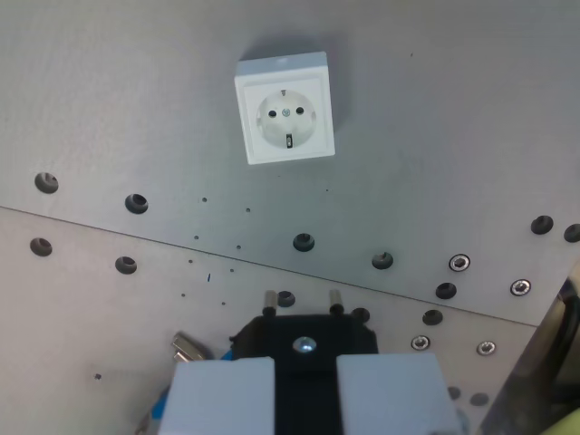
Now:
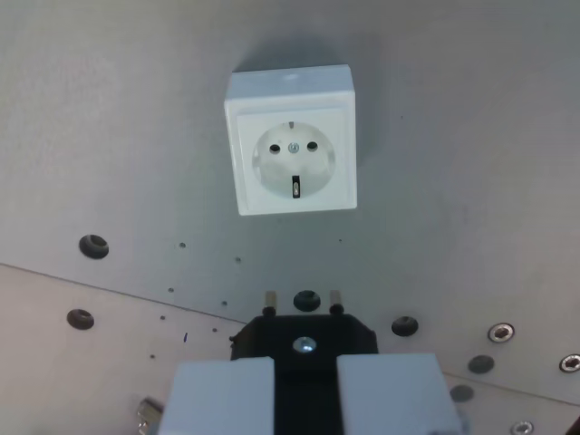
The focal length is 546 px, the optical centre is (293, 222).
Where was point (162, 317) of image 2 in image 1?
[190, 261]
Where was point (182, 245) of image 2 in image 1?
[204, 199]
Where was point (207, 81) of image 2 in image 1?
[220, 68]
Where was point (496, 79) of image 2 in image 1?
[435, 56]
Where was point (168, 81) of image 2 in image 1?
[191, 69]
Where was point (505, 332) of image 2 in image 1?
[462, 262]
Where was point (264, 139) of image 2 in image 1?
[264, 104]
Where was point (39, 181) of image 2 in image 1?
[94, 152]
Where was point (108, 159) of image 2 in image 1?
[147, 132]
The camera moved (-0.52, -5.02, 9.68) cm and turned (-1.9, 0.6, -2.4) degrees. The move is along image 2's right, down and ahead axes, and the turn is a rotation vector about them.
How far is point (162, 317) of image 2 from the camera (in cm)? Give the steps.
Same point in image 1: (190, 261)
Lens distortion: small
Without the rotation = (190, 261) rotated by (1.9, -0.6, 2.4) degrees = (183, 238)
Shift in y = 238 - 317 = -79 px
Pixels from centre = 238 - 222 = 16 px
Depth = (focal length × move down - pixels from centre × move ahead) / shift = (546 × (-5.02) - 16 × 9.68) / (-79) = (-2740.92 - 154.88) / (-79) = -2895.8 / (-79) = 36.7 cm
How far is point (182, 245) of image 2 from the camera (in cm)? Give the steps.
Same point in image 1: (204, 199)
Lens distortion: small
Without the rotation = (204, 199) rotated by (1.9, -0.6, 2.4) degrees = (199, 177)
Shift in y = 177 - 245 = -68 px
Pixels from centre = 177 - 222 = -45 px
Depth = (focal length × move down - pixels from centre × move ahead) / shift = (546 × (-5.02) - (-45) × 9.68) / (-68) = (-2740.92 - (-435.6)) / (-68) = -2305.32 / (-68) = 33.9 cm
